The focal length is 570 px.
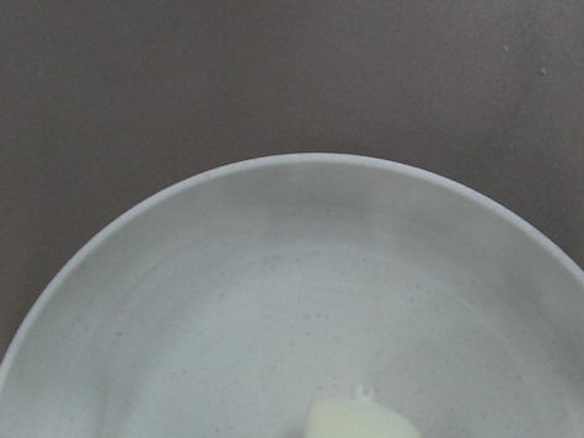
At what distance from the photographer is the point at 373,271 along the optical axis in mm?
183

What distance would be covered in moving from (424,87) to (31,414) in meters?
0.162

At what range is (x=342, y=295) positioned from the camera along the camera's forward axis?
184 mm

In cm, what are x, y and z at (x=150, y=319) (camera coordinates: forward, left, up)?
(18.6, 4.6, -3.2)

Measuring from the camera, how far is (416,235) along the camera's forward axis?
17.6 centimetres

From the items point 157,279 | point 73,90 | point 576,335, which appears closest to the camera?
point 576,335

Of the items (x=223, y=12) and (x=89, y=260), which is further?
(x=223, y=12)

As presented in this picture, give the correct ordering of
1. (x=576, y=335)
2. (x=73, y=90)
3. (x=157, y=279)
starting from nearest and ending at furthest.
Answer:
(x=576, y=335) < (x=157, y=279) < (x=73, y=90)

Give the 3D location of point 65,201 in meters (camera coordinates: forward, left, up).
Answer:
(0.202, 0.080, 0.006)

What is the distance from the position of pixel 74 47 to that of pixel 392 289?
14.3 centimetres

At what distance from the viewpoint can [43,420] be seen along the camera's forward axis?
176mm

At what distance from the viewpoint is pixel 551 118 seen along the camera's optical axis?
18.6 centimetres

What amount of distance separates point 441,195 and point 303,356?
0.069m

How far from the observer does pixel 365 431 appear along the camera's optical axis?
168 millimetres

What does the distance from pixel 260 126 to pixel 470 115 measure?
0.072 meters

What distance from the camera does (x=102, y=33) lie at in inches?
8.14

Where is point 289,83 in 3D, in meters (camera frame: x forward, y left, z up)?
(0.197, 0.001, 0.047)

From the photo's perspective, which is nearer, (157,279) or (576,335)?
(576,335)

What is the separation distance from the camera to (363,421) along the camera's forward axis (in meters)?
0.171

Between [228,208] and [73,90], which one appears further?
[73,90]

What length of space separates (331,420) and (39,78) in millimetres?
156

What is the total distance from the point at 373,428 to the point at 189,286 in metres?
0.072

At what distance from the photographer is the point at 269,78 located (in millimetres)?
198
